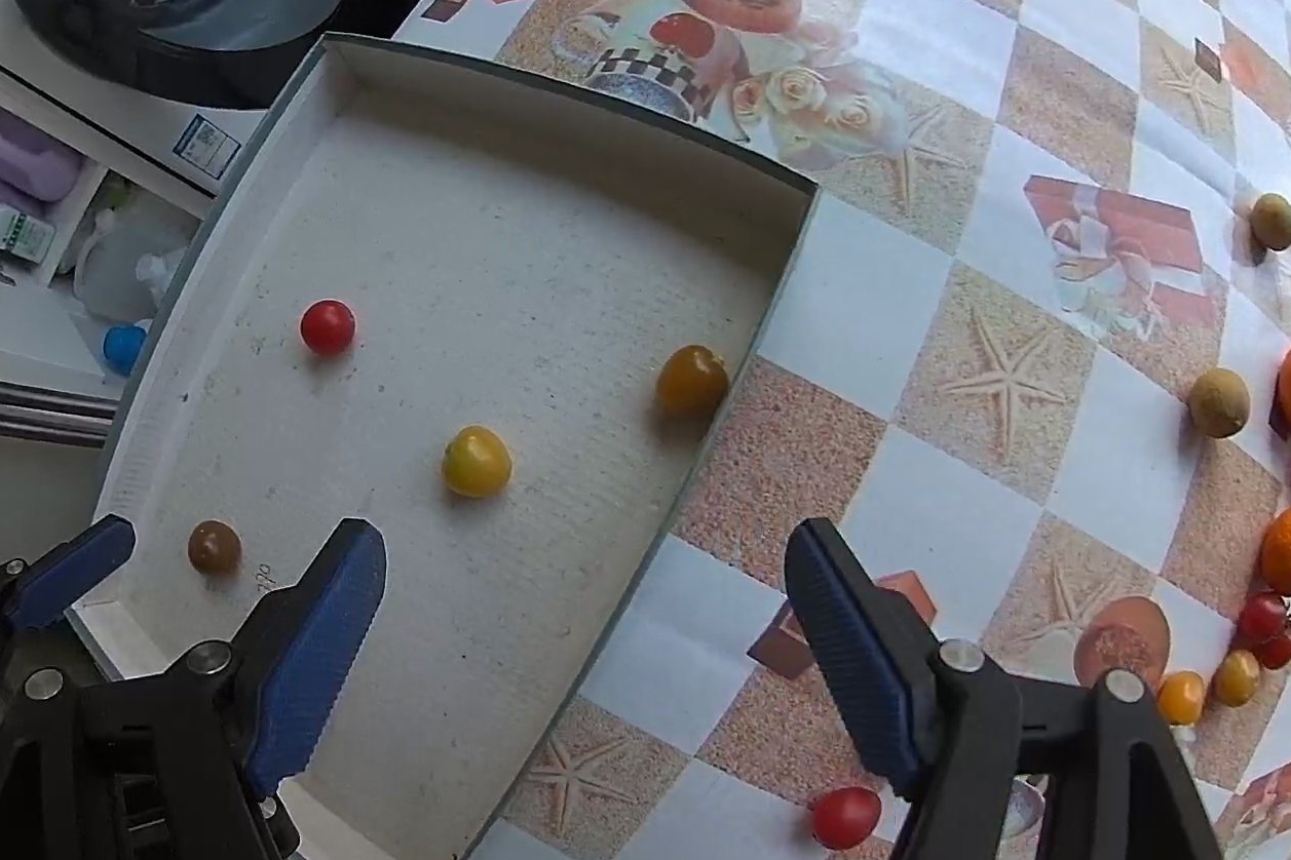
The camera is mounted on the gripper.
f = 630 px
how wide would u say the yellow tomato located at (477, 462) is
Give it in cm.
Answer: The yellow tomato located at (477, 462): about 2.2 cm.
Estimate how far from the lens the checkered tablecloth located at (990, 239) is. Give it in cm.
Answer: It's 18.6 cm away.
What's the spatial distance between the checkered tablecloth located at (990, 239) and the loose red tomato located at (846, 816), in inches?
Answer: approx 7.8 in
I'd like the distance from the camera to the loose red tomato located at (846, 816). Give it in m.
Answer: 0.147 m from the camera.
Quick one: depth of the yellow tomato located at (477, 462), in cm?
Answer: The depth is 18.8 cm.
